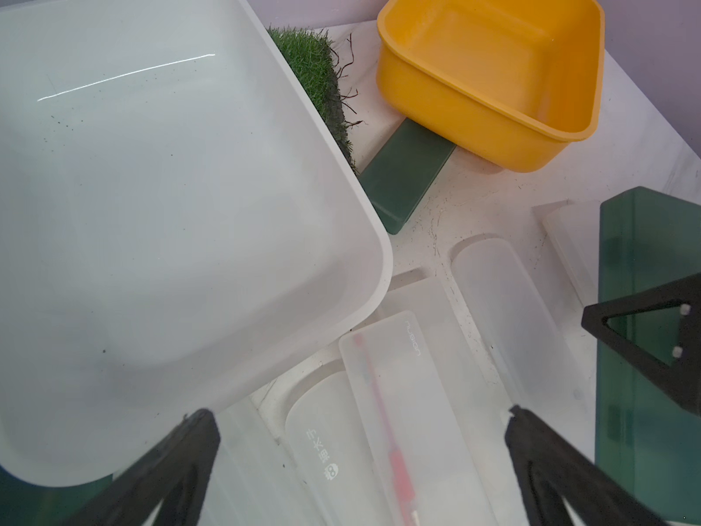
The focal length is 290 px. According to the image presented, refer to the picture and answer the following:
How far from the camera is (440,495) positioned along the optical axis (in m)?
0.213

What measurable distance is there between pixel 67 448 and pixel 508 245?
1.247 ft

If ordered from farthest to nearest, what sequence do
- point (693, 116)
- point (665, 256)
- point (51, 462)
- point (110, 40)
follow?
point (693, 116), point (110, 40), point (665, 256), point (51, 462)

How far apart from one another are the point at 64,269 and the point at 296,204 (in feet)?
0.639

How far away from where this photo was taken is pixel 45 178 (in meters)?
0.280

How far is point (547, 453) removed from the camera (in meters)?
0.075

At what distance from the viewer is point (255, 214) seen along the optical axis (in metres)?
0.295

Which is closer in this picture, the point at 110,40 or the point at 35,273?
the point at 35,273

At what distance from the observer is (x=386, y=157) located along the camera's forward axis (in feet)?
1.095

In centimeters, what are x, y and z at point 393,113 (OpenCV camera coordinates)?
(5.8, -18.9, 39.3)

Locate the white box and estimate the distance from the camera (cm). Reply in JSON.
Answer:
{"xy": [136, 204], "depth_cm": 28.5}

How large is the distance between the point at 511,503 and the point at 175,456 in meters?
0.293

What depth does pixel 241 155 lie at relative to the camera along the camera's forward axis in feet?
1.031

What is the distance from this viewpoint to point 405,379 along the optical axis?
232mm

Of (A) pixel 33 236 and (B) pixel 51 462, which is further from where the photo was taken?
(A) pixel 33 236

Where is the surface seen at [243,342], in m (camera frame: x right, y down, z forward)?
(-0.090, 0.063, 0.256)

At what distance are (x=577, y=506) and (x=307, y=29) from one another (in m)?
0.550

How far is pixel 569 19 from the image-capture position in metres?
0.432
